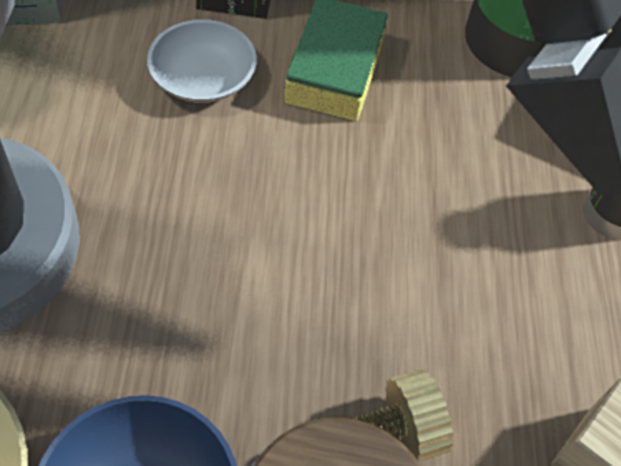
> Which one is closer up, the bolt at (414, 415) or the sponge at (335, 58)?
the bolt
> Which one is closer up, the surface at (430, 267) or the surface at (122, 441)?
the surface at (122, 441)
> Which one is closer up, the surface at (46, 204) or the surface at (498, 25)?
the surface at (46, 204)
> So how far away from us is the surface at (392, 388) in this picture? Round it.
47 cm
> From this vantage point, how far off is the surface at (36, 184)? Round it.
52 cm
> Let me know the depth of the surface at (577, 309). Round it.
54 cm
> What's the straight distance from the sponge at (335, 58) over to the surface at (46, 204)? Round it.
23 cm
